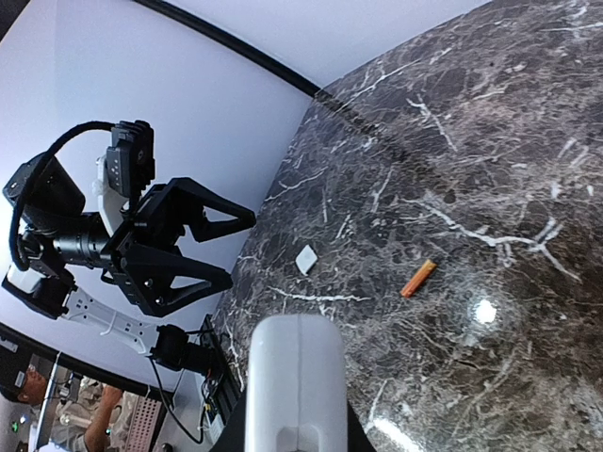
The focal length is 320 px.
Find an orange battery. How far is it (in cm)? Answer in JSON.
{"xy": [430, 266], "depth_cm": 27.9}
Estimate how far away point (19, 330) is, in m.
0.64
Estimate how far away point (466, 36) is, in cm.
36.1
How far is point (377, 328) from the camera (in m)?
0.31
